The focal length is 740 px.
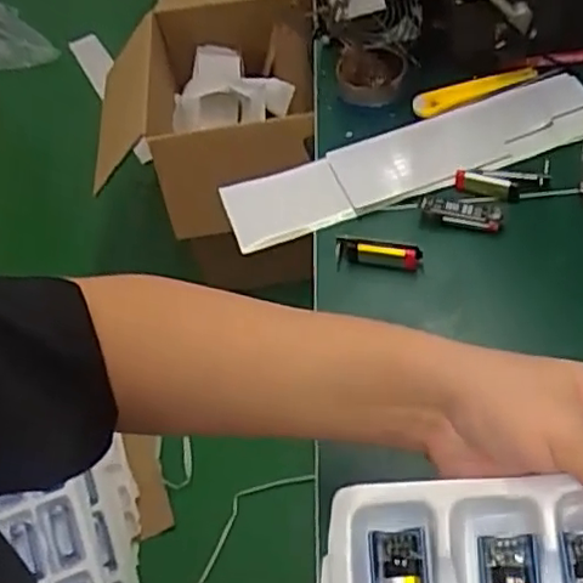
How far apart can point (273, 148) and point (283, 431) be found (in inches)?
35.99

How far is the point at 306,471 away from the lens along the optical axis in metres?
1.319

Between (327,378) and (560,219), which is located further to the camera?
(560,219)

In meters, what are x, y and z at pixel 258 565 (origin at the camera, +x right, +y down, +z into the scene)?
(-0.056, 0.475, 1.278)

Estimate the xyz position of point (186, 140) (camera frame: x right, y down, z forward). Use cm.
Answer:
(-17.6, -25.9, 134.0)

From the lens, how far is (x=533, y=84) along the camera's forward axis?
699 mm

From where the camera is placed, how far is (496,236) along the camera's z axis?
0.597 metres

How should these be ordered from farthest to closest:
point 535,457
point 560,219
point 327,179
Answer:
point 327,179 > point 560,219 > point 535,457

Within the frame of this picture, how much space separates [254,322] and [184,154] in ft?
3.251

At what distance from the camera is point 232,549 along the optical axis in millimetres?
1295

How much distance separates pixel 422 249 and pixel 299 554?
849mm

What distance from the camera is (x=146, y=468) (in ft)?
4.506

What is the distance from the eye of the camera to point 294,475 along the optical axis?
1.320 meters

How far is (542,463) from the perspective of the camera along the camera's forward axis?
0.326 metres

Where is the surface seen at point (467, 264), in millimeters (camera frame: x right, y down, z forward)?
(143, -22, 593)

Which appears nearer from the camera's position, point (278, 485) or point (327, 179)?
point (327, 179)

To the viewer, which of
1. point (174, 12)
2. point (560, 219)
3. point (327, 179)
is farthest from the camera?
point (174, 12)

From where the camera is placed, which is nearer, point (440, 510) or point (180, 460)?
point (440, 510)

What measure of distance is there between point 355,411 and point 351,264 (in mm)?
241

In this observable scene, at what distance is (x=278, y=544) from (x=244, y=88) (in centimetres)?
85.6

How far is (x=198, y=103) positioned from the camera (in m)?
1.599

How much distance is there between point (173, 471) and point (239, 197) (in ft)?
2.690

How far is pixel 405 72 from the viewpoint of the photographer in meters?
0.724
